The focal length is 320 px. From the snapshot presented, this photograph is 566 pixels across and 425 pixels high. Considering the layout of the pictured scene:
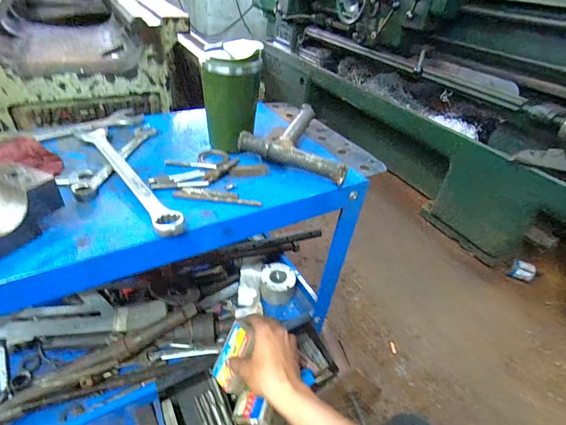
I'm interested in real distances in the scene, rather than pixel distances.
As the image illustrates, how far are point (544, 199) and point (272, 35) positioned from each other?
1.842 metres

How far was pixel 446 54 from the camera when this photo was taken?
55.20 inches

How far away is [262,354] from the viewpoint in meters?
0.449

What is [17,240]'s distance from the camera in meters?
0.306

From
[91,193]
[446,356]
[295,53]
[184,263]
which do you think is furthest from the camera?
[295,53]

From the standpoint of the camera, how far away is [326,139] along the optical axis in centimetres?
57.5

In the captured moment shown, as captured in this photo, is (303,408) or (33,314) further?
(33,314)

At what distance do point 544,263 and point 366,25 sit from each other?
1244mm

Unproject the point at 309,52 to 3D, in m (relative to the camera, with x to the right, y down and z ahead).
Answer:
(0.156, -0.984, 1.997)

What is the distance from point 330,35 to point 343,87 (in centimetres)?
34.4

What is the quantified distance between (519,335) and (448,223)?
1.688 ft

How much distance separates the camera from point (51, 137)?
0.468 m

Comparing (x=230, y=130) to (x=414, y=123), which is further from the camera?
(x=414, y=123)

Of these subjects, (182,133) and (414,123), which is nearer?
(182,133)

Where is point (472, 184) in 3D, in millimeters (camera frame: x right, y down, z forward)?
(754, -113, 1340)

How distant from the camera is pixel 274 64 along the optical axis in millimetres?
2277

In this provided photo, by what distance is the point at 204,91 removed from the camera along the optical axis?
0.464m

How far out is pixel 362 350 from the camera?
1.040m

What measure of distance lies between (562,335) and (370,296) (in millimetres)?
667

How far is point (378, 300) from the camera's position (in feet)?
3.855

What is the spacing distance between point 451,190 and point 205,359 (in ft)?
4.167

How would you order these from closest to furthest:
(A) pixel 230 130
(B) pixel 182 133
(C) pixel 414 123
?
1. (A) pixel 230 130
2. (B) pixel 182 133
3. (C) pixel 414 123

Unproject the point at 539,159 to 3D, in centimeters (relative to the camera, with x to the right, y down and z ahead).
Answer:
(83.5, -17.3, 110.4)
